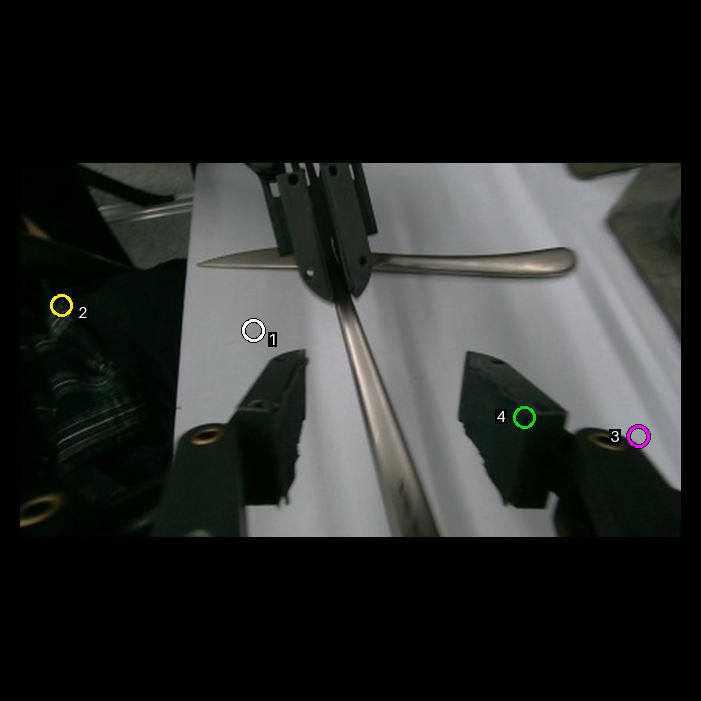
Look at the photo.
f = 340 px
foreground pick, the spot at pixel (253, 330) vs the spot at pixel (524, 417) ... spot at pixel (524, 417)
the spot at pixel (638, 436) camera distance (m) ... 0.158
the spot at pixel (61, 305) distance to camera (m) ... 0.298
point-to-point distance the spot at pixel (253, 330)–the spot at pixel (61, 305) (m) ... 0.222
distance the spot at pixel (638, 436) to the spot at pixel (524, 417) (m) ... 0.136
